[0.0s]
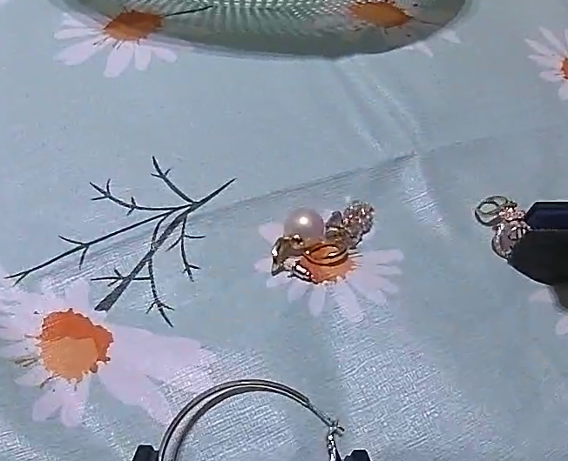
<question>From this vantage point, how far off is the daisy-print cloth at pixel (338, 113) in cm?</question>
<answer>19</answer>
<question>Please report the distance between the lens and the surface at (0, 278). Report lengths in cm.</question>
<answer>14</answer>
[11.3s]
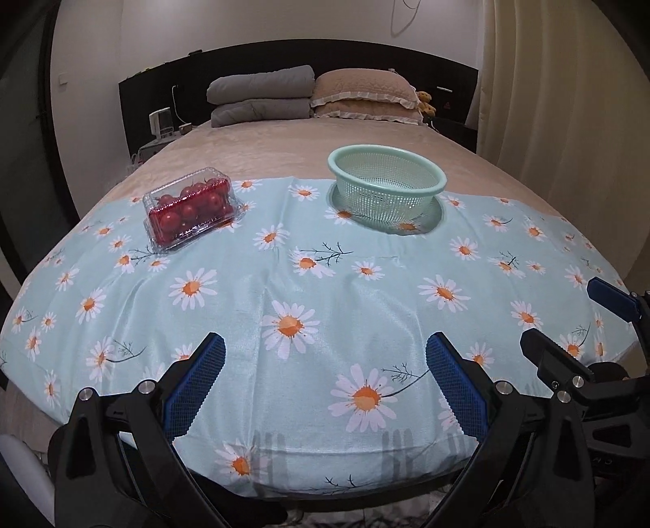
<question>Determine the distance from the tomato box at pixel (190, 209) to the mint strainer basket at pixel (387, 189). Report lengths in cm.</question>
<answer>29</answer>
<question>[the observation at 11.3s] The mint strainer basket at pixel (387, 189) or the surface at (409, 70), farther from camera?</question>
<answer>surface at (409, 70)</answer>
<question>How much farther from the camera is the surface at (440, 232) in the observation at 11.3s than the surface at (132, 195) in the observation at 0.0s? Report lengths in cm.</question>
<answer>22</answer>
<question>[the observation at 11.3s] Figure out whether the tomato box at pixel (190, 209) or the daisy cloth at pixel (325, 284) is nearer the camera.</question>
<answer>daisy cloth</answer>
